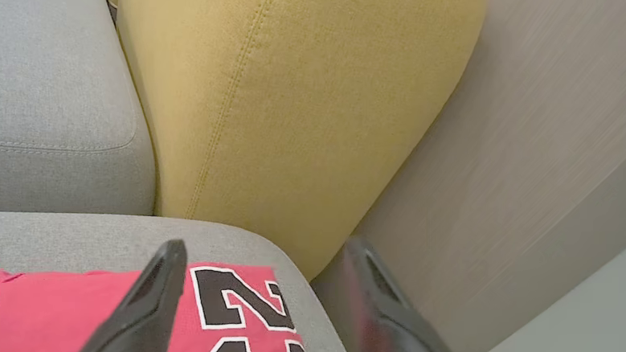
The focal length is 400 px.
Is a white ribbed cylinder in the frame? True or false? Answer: false
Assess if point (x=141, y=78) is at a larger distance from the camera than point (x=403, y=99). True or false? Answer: true
